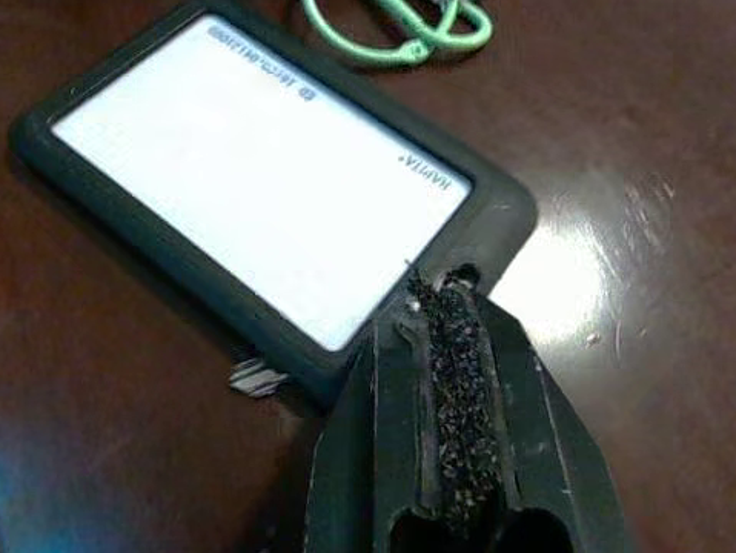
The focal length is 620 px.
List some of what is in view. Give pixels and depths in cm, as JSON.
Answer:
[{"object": "black-framed card", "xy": [272, 177], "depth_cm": 12.5}]

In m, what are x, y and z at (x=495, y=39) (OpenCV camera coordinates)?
(0.035, -0.065, 0.164)

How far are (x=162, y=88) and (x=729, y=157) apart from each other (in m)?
0.14

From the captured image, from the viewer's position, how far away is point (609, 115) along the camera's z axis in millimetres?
157

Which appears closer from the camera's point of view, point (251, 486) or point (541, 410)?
point (541, 410)

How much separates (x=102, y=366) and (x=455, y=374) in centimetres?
6.9

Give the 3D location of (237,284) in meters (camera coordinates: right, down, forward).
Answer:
(-0.024, 0.001, 0.114)

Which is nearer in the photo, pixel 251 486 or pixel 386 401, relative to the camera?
pixel 386 401

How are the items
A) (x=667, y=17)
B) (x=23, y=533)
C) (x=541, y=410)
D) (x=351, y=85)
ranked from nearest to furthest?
(x=541, y=410) < (x=23, y=533) < (x=351, y=85) < (x=667, y=17)

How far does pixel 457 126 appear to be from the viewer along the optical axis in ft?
0.49

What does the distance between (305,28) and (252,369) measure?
0.301 feet

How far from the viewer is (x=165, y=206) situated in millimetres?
120

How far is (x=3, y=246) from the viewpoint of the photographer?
122 mm

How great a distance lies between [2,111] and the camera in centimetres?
13.6

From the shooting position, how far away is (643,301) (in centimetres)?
13.3

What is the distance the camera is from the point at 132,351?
0.12 metres

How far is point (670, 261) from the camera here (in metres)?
0.14

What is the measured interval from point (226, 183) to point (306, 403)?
0.05 metres
